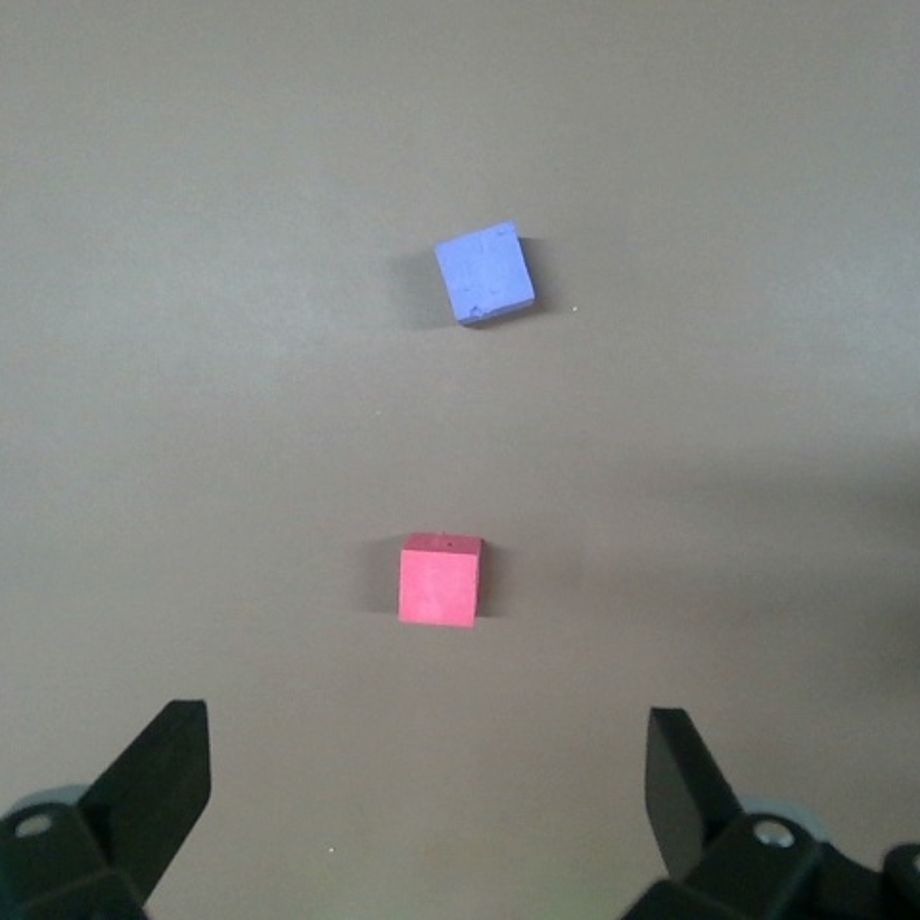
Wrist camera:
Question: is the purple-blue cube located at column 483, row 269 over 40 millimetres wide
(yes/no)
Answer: Yes.

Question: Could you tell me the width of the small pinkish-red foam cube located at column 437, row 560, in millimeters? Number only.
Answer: 60

